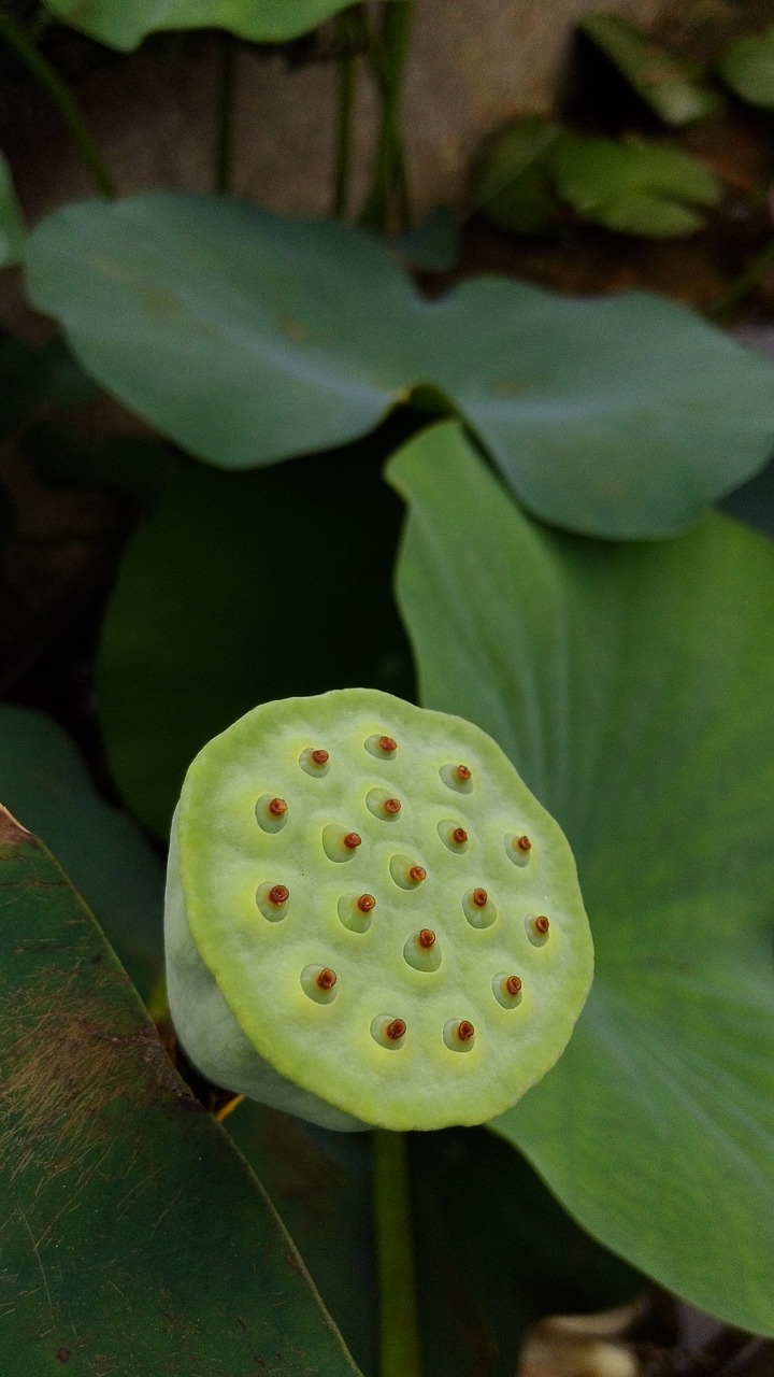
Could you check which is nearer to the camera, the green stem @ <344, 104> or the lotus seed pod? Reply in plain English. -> The lotus seed pod is the nearer one.
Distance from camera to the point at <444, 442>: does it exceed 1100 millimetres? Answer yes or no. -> No.
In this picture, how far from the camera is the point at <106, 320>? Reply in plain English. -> Looks like 558 millimetres.
